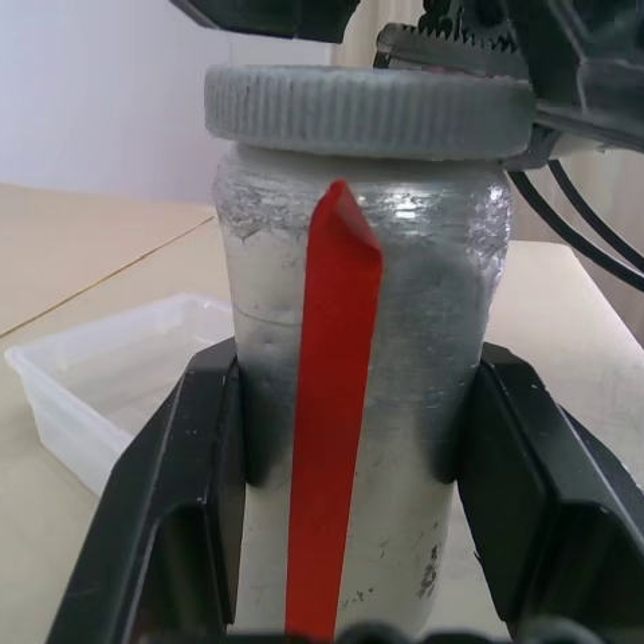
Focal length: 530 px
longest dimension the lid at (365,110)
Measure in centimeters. 4.3 centimeters.
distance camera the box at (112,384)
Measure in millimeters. 266 millimeters.
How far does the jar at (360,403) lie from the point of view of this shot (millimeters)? 70 millimeters.
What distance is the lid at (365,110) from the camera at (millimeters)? 61 millimeters.
